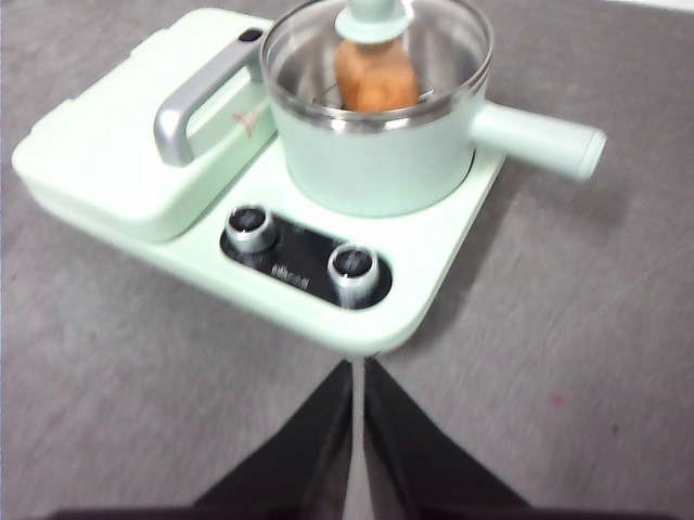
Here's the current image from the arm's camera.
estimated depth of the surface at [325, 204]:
37 centimetres
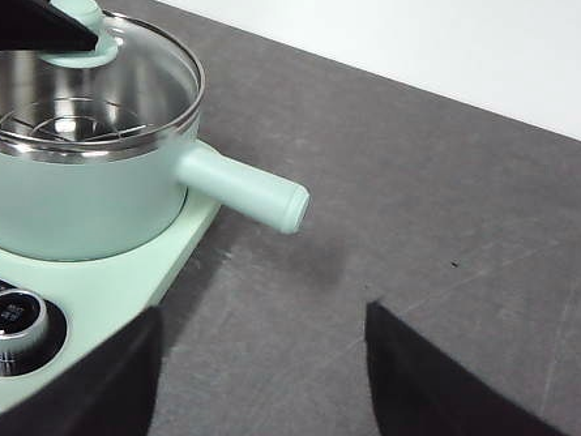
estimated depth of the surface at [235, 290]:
45 centimetres
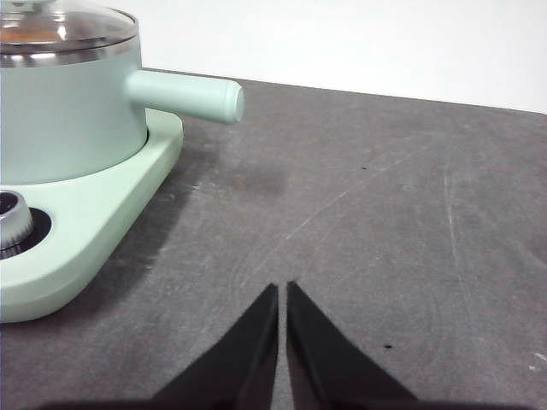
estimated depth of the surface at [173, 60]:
70 centimetres
